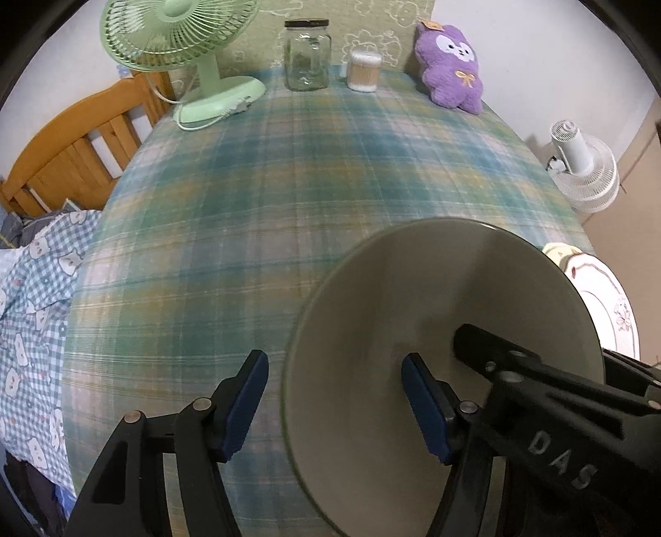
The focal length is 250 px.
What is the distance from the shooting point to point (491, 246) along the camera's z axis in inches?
3.75

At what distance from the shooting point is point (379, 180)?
0.24m

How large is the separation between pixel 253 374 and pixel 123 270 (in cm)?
19.6

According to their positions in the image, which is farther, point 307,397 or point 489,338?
point 489,338

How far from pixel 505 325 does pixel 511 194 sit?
0.25 m

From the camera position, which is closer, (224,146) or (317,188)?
(317,188)

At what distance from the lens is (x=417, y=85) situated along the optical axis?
390 millimetres

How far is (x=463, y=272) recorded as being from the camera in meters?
0.10

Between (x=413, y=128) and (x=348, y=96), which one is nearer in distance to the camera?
(x=413, y=128)

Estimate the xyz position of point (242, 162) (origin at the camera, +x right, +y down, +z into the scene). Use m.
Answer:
(-0.099, -0.138, 0.243)

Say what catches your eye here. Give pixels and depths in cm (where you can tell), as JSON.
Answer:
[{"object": "clear glass jar", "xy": [307, 62]}, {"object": "smooth green plastic fan", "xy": [178, 37]}, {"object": "fuzzy purple plush toy", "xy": [452, 70]}, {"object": "grey-green bowl", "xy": [434, 330], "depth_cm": 11.8}]

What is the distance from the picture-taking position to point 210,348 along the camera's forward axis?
161mm

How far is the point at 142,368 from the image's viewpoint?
0.15 metres

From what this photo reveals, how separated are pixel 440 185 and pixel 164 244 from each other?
28.5cm

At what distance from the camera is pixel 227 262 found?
18.9cm

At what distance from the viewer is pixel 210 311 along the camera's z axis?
17.2 cm

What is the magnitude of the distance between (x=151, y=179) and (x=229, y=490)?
330mm

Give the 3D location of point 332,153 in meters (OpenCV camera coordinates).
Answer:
(0.000, -0.148, 0.253)
